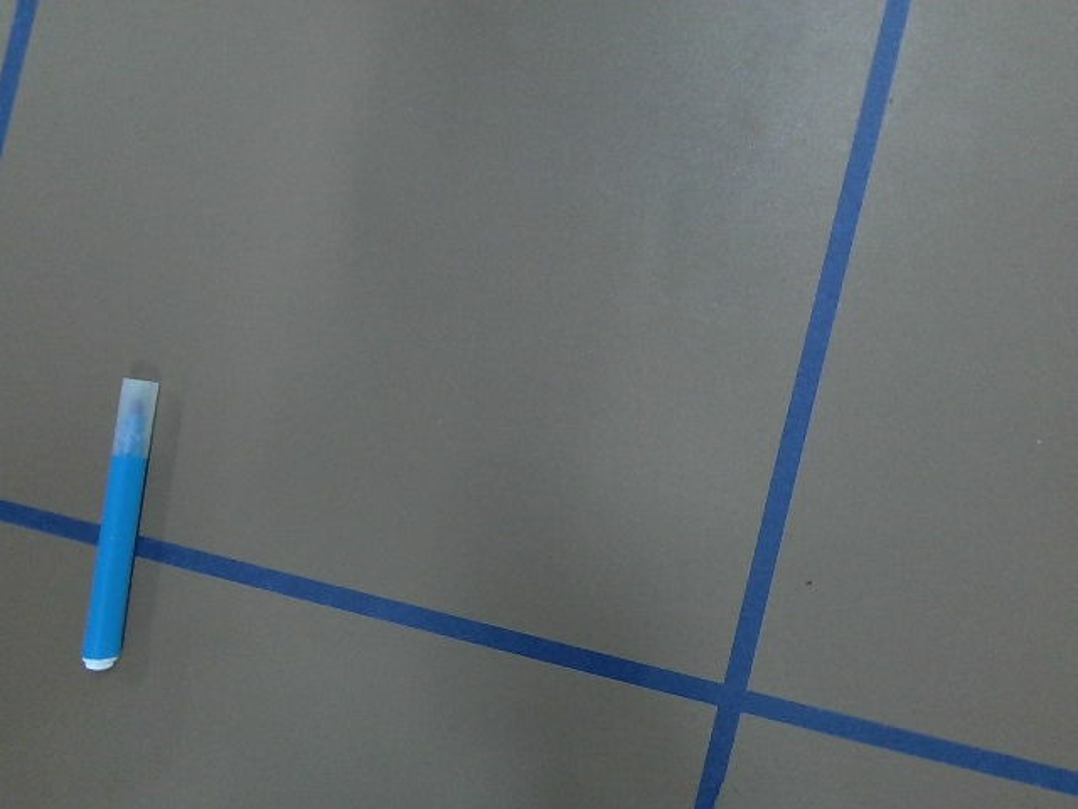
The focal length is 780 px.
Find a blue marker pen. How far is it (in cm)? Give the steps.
Location: (106, 616)
Edge pixels: (99, 669), (140, 380)
Size in pixels = √((140 − 99)² + (669 − 380)²) = 292 px
Real size ≈ 13.2 cm
Depth = focal length × real size ÷ size in pixels = 780 × 13.2 ÷ 292 = 35.3 cm
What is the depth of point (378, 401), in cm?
35.6
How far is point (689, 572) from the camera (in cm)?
34.4
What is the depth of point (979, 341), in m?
0.339
